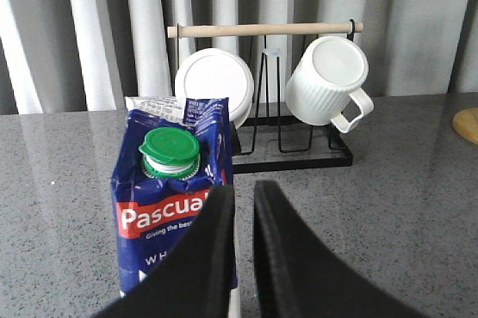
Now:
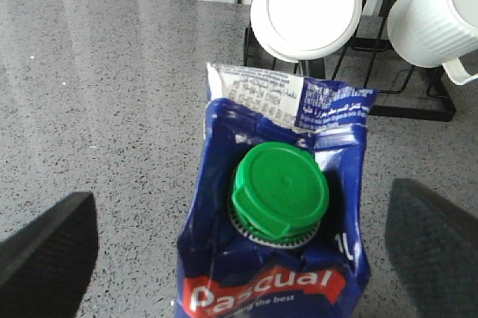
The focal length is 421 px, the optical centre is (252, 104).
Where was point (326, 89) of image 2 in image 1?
[201, 103]
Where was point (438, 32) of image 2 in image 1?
[314, 92]
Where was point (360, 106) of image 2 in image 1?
[217, 104]
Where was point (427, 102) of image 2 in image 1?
[333, 154]
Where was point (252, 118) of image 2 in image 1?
[153, 118]
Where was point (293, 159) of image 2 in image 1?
[177, 133]
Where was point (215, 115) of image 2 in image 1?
[130, 118]
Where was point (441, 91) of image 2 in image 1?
[340, 144]
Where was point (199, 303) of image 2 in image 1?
[127, 220]
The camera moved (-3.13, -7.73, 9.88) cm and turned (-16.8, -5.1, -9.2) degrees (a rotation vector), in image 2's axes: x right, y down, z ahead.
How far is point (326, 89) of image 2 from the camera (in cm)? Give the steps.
Match in image 1: (201, 103)
Lens distortion: small
Without the rotation = (201, 103) rotated by (16.8, 5.1, 9.2) degrees = (248, -29)
Shift in y = -29 - 89 = -118 px
Pixels from centre = -29 - 104 = -133 px
Depth = (focal length · move down - pixels from centre · move ahead) / shift = (421 · (-7.73) - (-133) · 9.88) / (-118) = (-3254.33 - (-1314.04)) / (-118) = -1940.29 / (-118) = 16.4 cm
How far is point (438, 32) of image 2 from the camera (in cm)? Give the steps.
Match in image 1: (314, 92)
Lens distortion: small
Without the rotation = (314, 92) rotated by (16.8, 5.1, 9.2) degrees = (369, -23)
Shift in x = 369 - 438 = -69 px
Pixels from centre = 369 - 252 = 117 px
Depth = (focal length · move right - pixels from centre · move ahead) / shift = (421 · (-3.13) - 117 · 9.88) / (-69) = (-1317.73 - 1155.96) / (-69) = -2473.69 / (-69) = 35.9 cm
